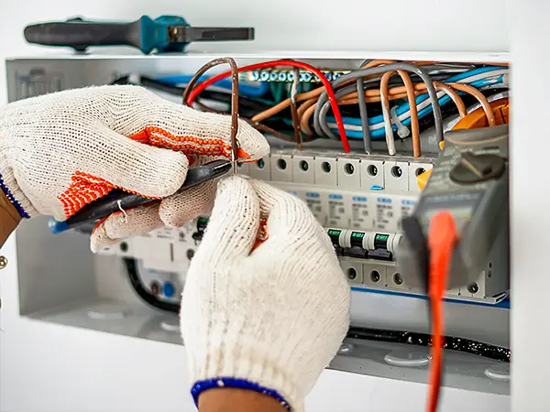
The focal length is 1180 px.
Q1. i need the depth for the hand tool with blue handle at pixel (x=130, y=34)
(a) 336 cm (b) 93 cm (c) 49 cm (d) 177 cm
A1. b

